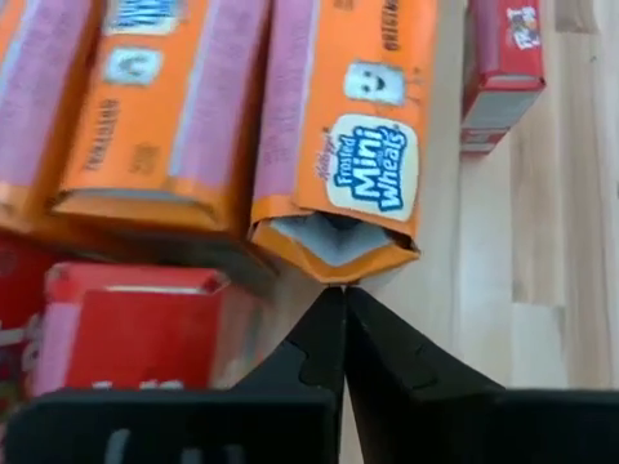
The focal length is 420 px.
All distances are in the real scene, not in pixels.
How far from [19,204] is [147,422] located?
8.7 centimetres

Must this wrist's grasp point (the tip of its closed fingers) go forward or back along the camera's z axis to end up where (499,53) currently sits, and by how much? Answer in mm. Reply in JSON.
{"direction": "forward", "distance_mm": 151}

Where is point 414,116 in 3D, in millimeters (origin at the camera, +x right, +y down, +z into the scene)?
(25, -27, 99)

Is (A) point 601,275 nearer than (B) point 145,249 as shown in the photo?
No

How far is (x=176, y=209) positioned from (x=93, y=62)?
51mm

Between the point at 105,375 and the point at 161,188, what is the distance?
0.041 meters

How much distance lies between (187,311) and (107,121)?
0.049 m

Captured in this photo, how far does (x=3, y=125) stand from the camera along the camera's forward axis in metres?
0.099

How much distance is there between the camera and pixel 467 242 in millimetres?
360

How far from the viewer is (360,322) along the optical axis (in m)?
0.083

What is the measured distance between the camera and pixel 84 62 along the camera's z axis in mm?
110

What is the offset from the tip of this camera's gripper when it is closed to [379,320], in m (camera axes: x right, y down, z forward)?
(0.005, -0.001, -0.026)

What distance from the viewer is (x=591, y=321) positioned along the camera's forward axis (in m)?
0.341

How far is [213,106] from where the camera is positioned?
10.0 cm

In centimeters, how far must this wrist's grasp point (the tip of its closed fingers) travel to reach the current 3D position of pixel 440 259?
11.7

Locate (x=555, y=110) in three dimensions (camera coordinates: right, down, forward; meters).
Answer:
(0.225, -0.112, 0.385)

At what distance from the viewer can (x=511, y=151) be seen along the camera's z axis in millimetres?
378

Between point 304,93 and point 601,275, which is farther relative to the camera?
point 601,275

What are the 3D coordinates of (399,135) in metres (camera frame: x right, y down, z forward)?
(0.020, -0.022, 0.096)

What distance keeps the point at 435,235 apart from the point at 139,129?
158mm

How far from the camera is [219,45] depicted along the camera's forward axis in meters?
0.104

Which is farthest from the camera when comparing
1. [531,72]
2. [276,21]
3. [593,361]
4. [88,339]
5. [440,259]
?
[593,361]

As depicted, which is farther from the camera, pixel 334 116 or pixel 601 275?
pixel 601 275

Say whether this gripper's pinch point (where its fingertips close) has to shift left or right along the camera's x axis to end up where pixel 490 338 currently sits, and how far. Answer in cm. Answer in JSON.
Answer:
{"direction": "right", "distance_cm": 13.8}

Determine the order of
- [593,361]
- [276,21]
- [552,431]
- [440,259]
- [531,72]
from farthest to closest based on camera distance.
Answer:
[593,361], [531,72], [440,259], [276,21], [552,431]

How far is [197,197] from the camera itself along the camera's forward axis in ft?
0.311

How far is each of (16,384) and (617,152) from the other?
1.489 feet
